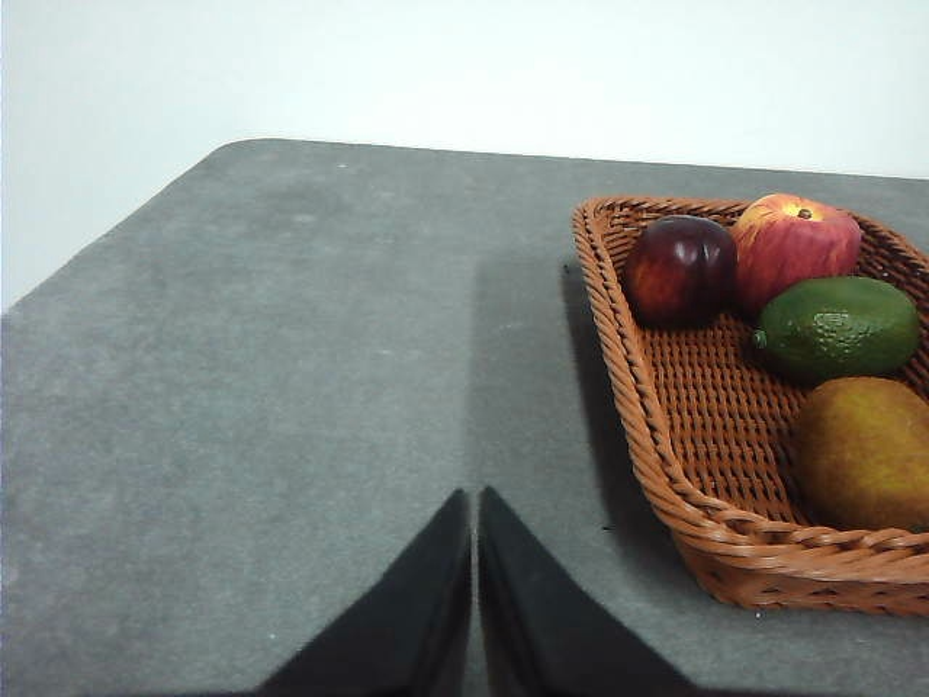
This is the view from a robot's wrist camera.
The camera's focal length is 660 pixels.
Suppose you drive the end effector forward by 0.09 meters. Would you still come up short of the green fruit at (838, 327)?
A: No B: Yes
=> B
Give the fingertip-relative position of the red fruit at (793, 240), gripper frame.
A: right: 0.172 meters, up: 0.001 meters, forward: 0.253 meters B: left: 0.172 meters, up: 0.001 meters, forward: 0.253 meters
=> A
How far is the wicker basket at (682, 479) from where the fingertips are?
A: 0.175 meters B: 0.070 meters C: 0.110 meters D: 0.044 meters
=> C
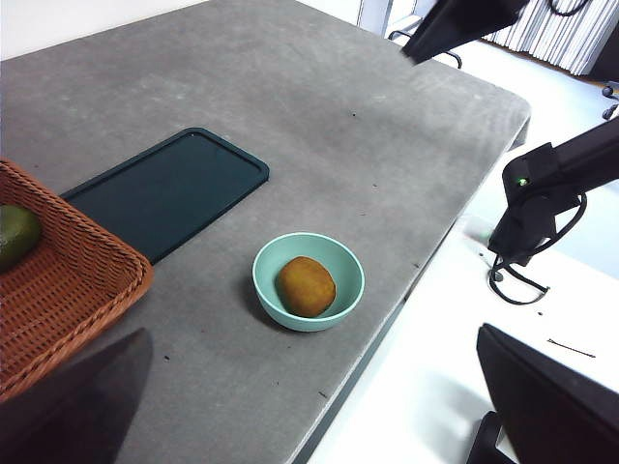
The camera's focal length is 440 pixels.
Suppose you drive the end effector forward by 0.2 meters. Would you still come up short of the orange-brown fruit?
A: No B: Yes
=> B
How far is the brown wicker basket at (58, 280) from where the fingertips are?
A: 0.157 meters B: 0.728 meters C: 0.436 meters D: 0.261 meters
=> C
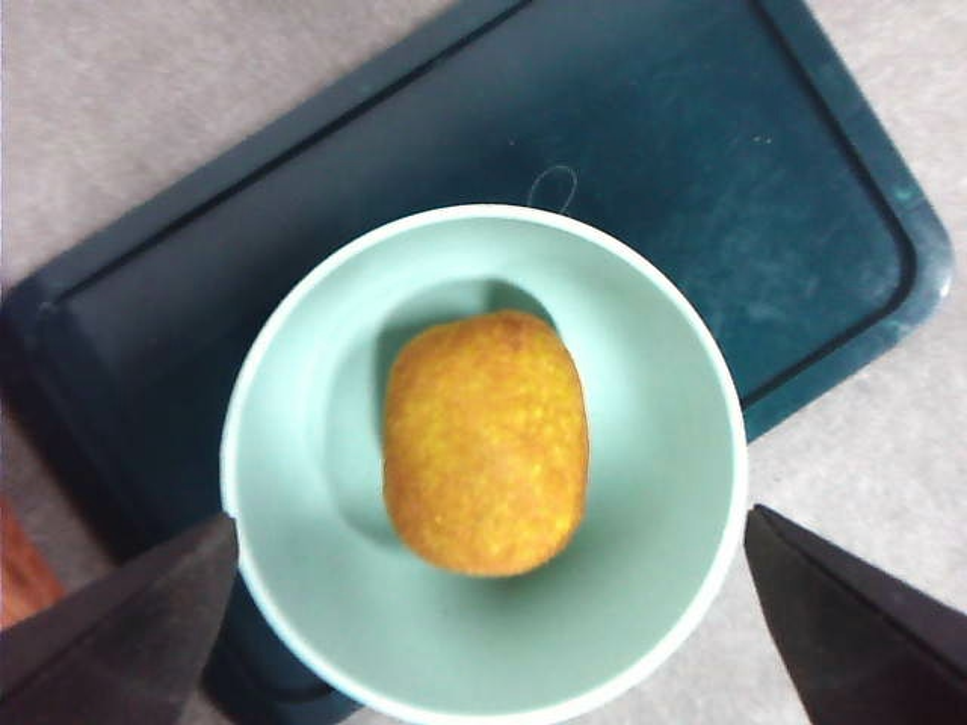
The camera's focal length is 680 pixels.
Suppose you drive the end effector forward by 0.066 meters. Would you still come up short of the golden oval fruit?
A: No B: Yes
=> A
